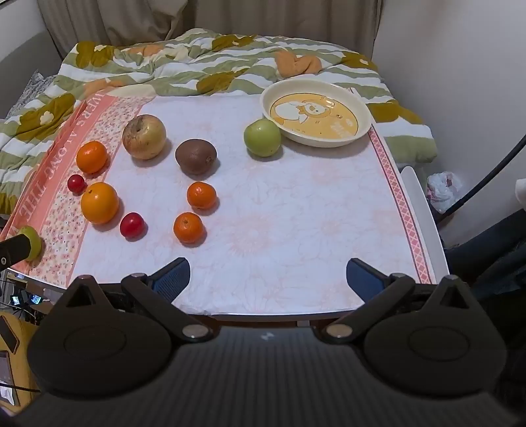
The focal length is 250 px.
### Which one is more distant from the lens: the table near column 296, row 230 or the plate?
The plate.

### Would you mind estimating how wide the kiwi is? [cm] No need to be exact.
6 centimeters.

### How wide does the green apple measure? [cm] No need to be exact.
5 centimeters.

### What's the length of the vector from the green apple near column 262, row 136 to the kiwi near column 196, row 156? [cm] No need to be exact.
10 centimeters.

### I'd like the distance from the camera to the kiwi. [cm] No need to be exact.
32 centimeters.

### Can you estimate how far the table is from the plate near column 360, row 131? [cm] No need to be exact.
20 centimeters.

